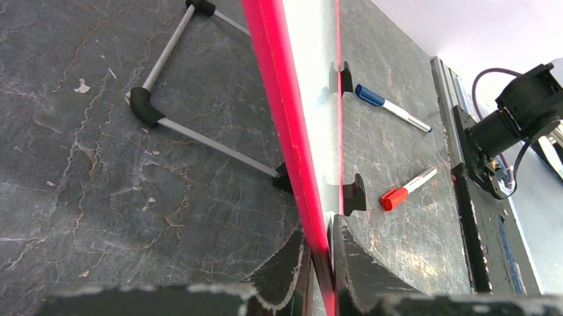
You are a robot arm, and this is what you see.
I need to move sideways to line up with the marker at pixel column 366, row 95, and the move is 48 millimetres right.
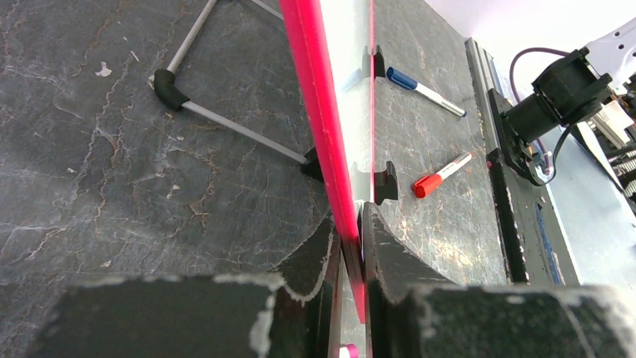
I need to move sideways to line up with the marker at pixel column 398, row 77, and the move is 48 millimetres right.
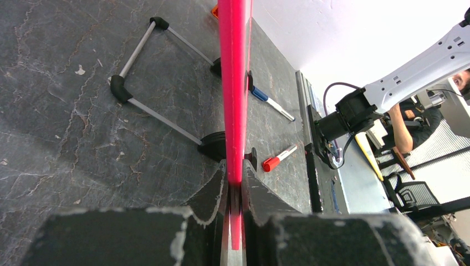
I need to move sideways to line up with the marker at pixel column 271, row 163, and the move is 49 millimetres right.
